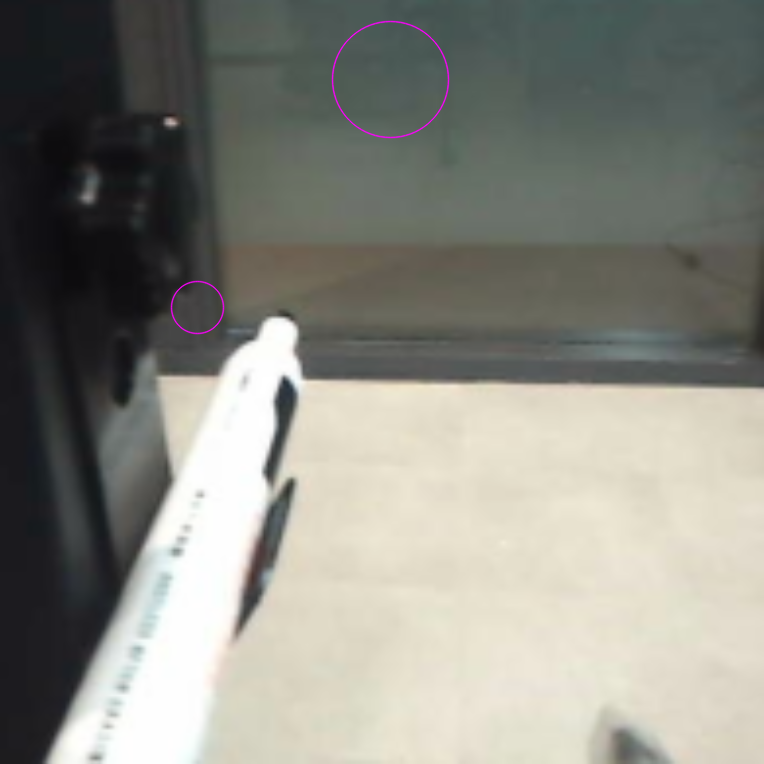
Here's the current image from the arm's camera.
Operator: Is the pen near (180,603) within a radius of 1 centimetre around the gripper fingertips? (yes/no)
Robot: No
